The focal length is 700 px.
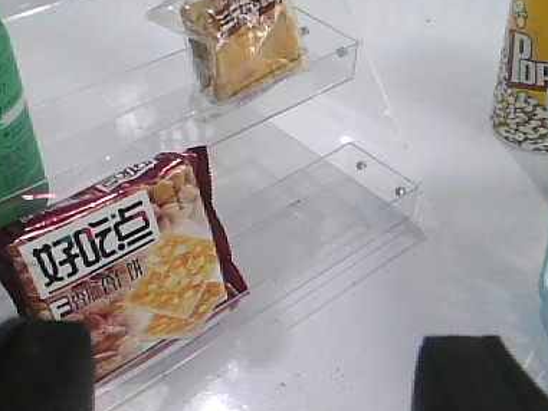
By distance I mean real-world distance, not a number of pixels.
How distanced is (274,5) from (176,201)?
0.163 metres

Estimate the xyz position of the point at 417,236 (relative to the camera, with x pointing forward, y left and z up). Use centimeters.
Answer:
(56.5, -11.5, -2.5)

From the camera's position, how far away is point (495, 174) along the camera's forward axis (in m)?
0.623

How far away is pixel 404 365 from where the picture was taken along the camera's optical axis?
473 millimetres

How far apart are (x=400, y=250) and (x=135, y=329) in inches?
8.77

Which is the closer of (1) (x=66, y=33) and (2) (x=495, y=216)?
(2) (x=495, y=216)

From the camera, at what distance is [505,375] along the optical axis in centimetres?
9.9

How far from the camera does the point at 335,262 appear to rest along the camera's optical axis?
1.782 ft

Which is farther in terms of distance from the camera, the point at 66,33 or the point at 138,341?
the point at 66,33

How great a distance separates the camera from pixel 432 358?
0.343ft

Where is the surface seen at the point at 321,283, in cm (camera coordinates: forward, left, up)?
(52.7, -3.5, -5.9)

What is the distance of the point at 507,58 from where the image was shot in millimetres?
618

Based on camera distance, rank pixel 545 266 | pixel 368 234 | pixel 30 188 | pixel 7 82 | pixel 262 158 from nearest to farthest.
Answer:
pixel 7 82, pixel 30 188, pixel 545 266, pixel 368 234, pixel 262 158

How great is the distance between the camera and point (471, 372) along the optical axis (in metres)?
0.100

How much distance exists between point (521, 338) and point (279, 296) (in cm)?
17.0

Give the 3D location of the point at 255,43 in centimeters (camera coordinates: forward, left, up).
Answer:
(49.4, 1.3, 11.3)

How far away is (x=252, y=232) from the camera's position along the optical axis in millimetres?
566

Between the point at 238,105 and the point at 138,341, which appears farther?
the point at 238,105

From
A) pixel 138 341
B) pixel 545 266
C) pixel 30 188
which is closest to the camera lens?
pixel 30 188

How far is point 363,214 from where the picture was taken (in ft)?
1.914

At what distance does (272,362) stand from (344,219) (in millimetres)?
154

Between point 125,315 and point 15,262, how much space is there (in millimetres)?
78

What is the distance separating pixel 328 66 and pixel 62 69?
0.341 meters
